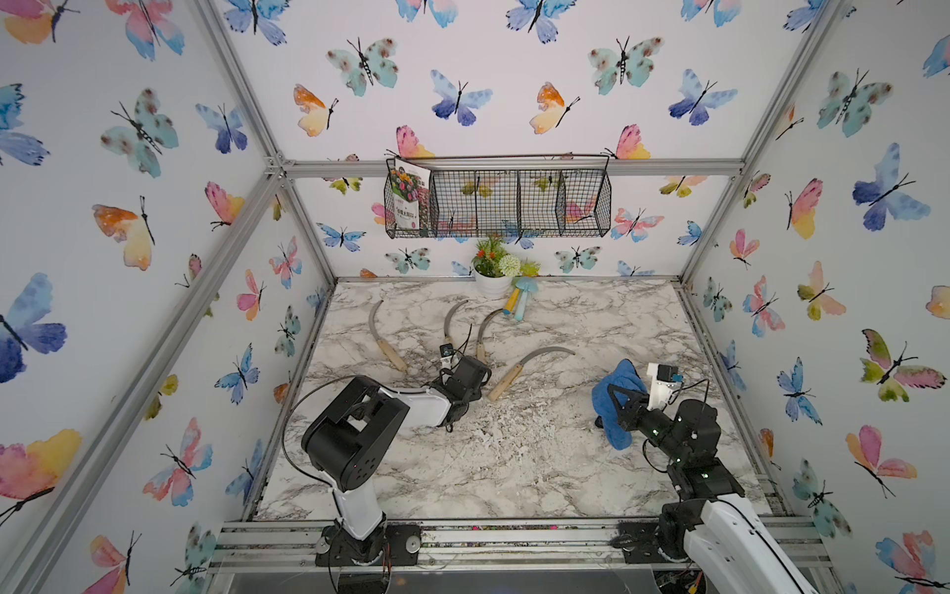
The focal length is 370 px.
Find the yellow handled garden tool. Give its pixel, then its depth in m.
(512, 300), 1.152 m
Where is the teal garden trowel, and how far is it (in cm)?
(527, 283), 119.1 cm
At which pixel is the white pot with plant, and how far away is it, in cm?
(496, 270), 107.1 cm
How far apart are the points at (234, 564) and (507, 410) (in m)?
0.639
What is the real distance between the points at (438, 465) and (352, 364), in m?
0.377
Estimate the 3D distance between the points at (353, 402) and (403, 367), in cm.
49.5
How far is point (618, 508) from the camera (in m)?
0.802
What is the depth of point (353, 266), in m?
1.240
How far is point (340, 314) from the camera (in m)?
1.149
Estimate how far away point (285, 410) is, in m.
0.996
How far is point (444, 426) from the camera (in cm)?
70.4
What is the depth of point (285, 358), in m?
1.033
